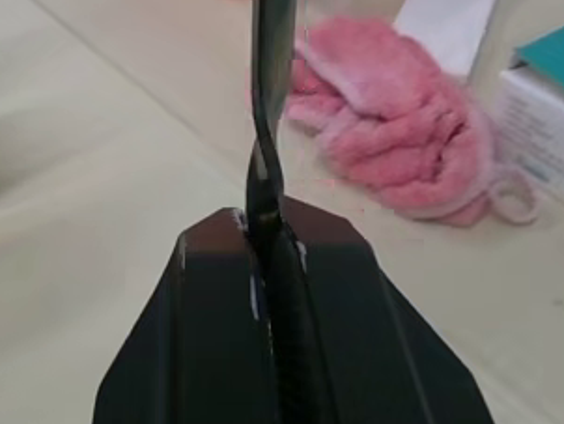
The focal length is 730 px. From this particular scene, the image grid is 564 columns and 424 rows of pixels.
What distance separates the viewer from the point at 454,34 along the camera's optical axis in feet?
1.822

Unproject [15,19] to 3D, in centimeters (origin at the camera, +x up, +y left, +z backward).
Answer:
(14.2, 19.6, -51.6)

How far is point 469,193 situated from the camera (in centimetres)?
40.5

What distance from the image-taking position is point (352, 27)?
0.478 meters

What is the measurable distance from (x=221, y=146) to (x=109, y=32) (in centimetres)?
14.9

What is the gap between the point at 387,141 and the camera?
0.413m

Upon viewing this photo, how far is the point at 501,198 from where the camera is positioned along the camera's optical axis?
42.4 centimetres

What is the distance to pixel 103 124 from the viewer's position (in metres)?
0.442

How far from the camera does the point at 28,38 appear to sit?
1.640 ft

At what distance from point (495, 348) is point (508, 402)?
2.8cm

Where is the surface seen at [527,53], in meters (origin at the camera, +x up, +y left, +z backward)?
(0.090, -0.137, -0.429)

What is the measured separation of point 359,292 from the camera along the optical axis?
73mm

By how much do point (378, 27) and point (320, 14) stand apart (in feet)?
0.190

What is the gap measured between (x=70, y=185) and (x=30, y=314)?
0.297 ft

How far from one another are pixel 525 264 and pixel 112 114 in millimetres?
251

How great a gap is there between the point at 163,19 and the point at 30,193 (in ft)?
0.675

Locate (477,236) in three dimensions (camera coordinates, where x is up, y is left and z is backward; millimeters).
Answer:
(-12, -103, -411)

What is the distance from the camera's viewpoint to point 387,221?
0.409 m
